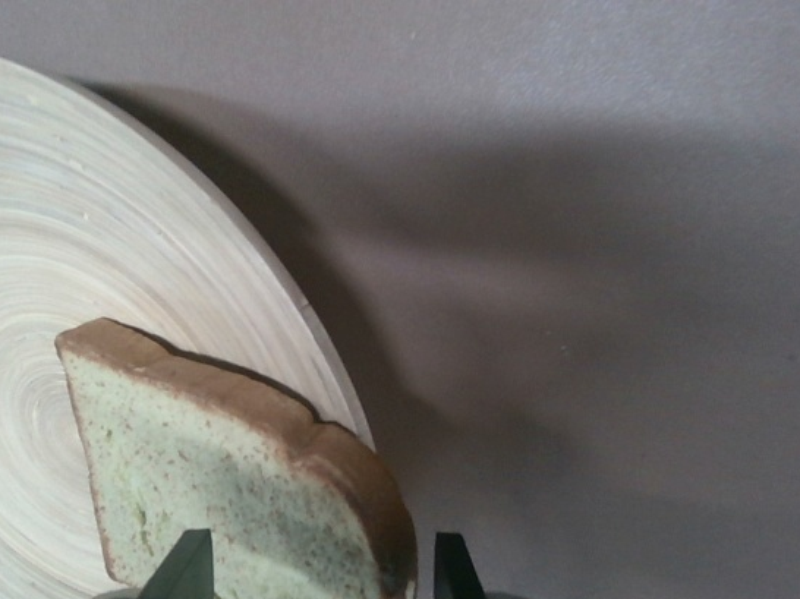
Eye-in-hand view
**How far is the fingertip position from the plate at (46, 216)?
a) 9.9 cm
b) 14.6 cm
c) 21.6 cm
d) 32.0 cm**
b

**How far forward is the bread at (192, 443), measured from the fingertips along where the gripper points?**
1.7 cm

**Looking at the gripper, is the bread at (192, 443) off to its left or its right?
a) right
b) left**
b

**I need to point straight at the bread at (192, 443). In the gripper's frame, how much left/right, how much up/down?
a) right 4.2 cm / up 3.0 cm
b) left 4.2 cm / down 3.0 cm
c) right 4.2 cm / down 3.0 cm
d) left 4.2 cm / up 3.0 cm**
d

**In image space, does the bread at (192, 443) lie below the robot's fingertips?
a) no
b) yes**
a

